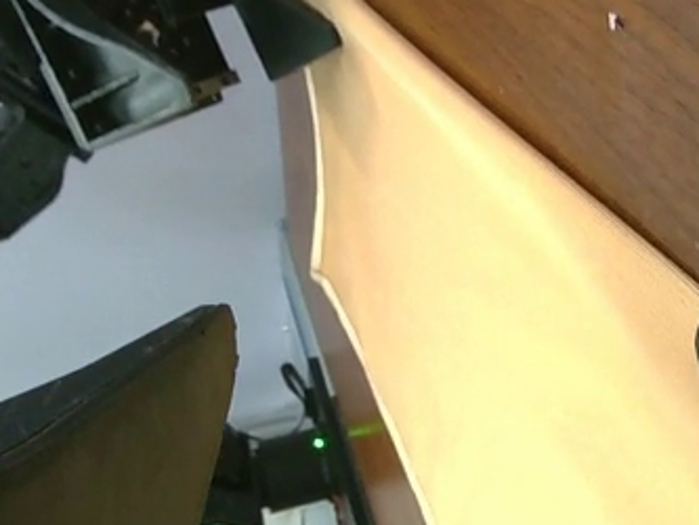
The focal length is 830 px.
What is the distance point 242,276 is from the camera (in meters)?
0.971

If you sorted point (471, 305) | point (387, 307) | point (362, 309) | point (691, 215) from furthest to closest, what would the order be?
point (362, 309) → point (387, 307) → point (471, 305) → point (691, 215)

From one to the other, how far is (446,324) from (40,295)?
68.8 centimetres

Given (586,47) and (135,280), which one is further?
(135,280)

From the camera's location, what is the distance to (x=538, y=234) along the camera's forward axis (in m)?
0.221

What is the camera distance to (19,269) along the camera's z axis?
35.39 inches

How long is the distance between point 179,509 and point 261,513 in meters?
0.606

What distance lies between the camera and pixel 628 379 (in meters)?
0.184

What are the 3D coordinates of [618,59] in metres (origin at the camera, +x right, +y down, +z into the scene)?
(0.056, -0.043, 0.166)

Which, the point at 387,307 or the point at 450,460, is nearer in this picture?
the point at 450,460

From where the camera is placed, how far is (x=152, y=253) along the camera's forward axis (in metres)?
0.924

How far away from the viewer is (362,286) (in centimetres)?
51.9

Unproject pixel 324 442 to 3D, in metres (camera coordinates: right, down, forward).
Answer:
(-0.019, 0.154, 0.732)

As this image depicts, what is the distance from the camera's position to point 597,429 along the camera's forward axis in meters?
0.206

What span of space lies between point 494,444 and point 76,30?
275 millimetres

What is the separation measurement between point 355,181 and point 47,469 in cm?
39.0

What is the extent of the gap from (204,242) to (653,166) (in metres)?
0.801

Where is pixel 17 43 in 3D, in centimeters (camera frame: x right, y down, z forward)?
(-19.2, -12.9, 50.7)

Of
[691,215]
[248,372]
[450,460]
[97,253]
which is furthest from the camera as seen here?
[248,372]

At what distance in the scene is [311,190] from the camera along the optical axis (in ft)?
2.207

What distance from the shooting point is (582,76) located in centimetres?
18.2

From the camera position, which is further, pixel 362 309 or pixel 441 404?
pixel 362 309

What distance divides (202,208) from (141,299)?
0.135 m
